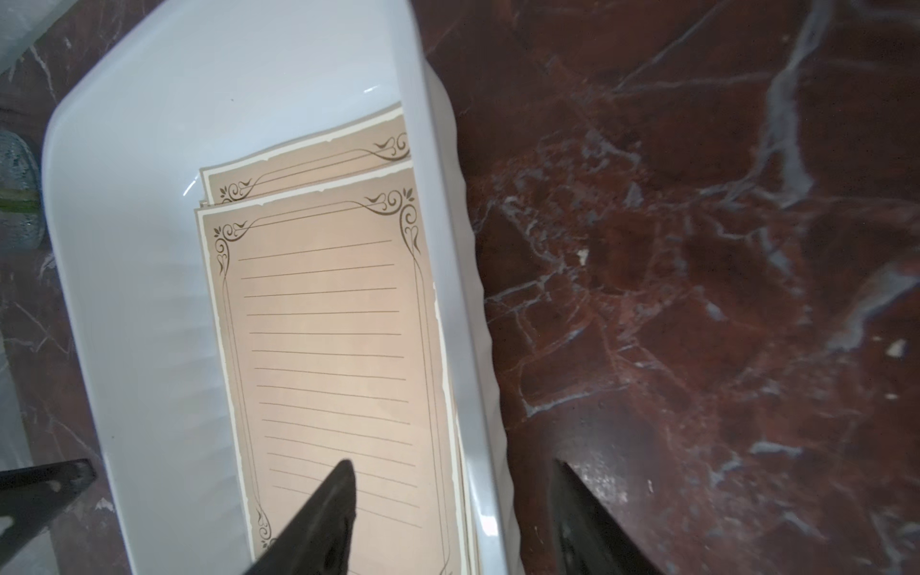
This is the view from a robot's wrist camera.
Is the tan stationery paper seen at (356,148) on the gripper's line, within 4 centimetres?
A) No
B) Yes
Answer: A) No
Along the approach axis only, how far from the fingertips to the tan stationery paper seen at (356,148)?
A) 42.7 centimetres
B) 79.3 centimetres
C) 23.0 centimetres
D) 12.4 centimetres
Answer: D) 12.4 centimetres
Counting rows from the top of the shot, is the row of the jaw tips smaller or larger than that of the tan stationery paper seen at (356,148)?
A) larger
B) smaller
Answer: A) larger
